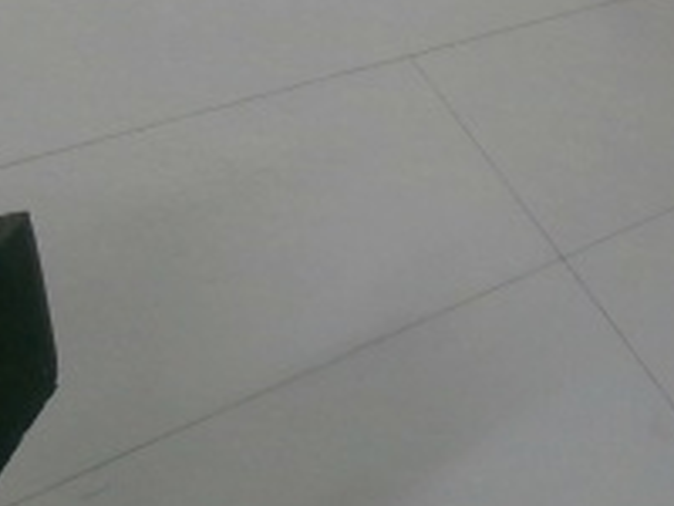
Is it the case that point column 581, row 224 lies farther from the camera than point column 8, row 396? Answer: Yes
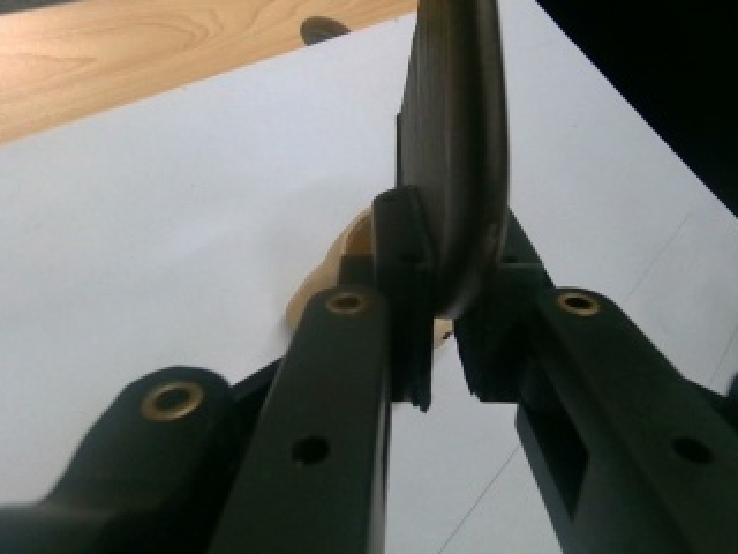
Is it the case that point column 300, row 24 lies farther from the camera than point column 250, row 190? Answer: Yes
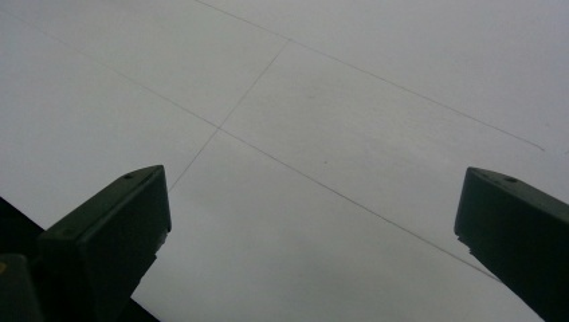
Is it the case that point column 407, row 75 lies farther from the camera than point column 375, row 238? Answer: Yes
